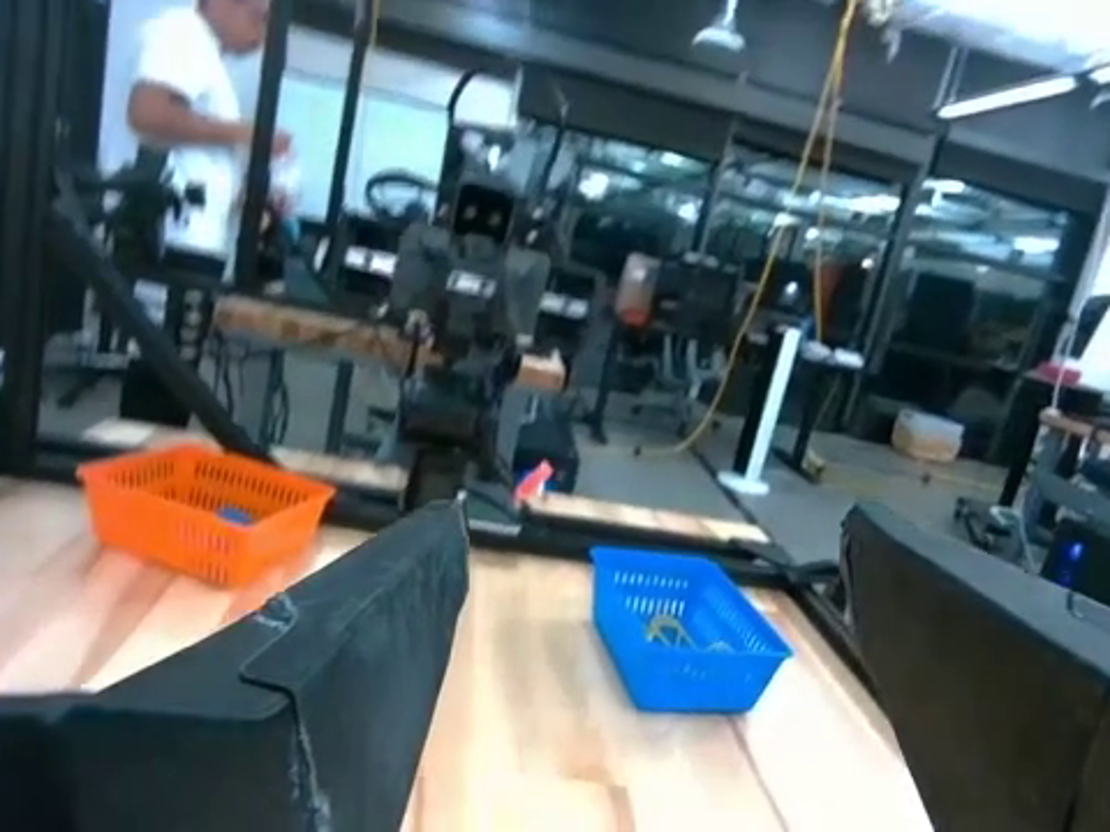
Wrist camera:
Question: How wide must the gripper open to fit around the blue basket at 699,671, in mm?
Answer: 132 millimetres

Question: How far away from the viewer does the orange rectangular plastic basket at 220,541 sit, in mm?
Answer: 529 millimetres

